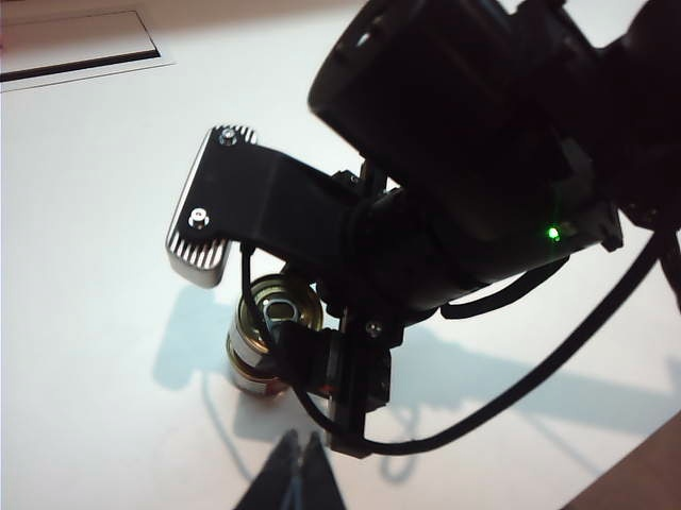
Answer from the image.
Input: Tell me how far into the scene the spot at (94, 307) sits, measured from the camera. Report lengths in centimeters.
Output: 37.2 cm
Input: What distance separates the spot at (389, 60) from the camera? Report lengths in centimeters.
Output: 13.8 cm
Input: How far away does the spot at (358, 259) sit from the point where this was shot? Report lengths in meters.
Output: 0.212 m
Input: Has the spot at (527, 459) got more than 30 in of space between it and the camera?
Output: no
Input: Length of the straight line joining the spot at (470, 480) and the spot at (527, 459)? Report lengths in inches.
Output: 2.0 in
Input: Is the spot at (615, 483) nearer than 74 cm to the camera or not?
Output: yes
